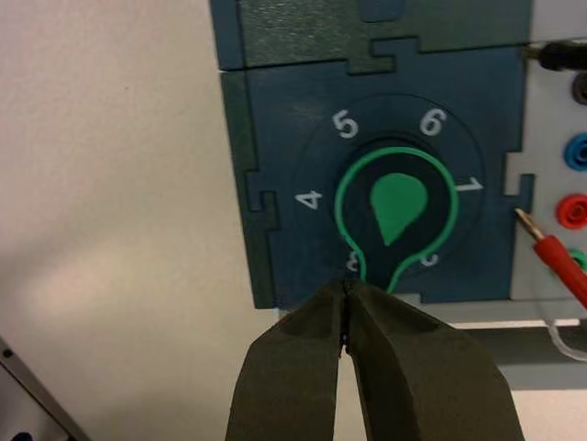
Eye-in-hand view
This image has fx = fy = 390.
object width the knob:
41 mm
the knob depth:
133 mm
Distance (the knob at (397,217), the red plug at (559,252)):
58 mm
